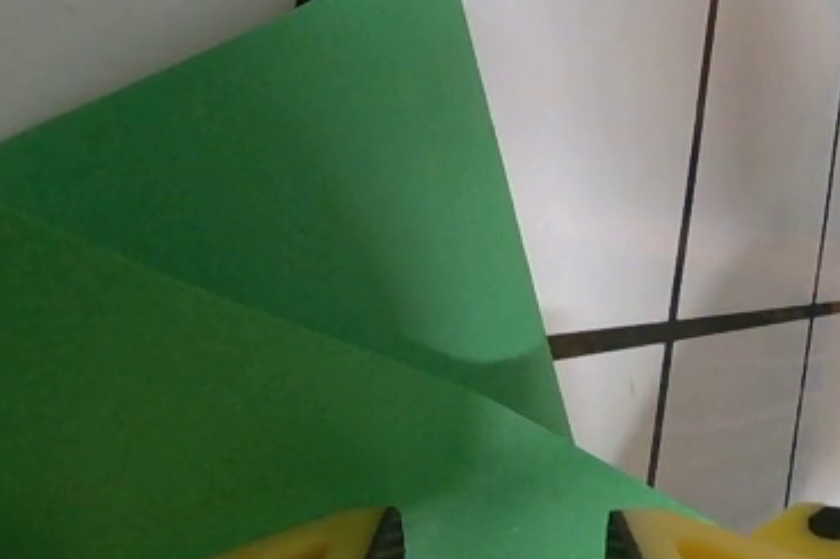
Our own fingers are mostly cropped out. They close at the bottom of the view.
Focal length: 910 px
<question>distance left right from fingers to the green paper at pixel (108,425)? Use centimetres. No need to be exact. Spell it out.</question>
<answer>Left by three centimetres.</answer>
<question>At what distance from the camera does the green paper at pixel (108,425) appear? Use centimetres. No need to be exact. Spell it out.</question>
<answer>Seven centimetres.</answer>
